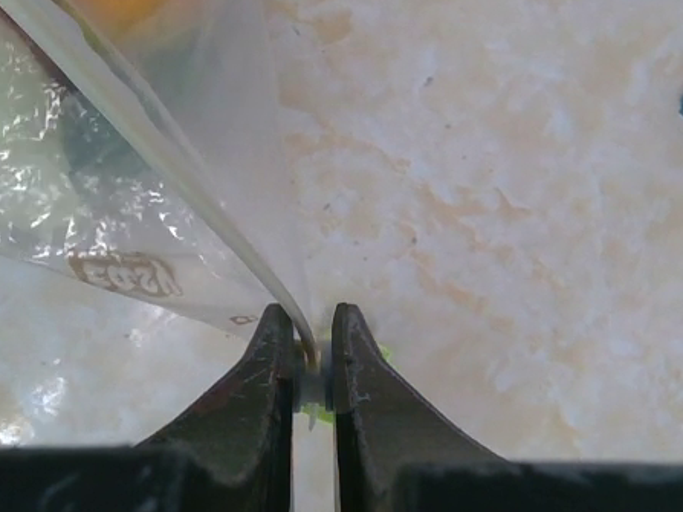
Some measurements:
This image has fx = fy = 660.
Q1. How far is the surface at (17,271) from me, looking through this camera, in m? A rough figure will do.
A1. The surface at (17,271) sits about 0.29 m away.

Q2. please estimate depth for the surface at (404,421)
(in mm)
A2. 85 mm from the camera.

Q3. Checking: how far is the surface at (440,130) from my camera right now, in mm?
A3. It's roughly 346 mm from the lens.

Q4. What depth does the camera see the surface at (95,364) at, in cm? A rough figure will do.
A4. Around 31 cm.

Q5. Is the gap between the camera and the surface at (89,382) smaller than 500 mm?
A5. yes

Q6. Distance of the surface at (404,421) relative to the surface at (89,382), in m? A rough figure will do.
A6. 0.27 m

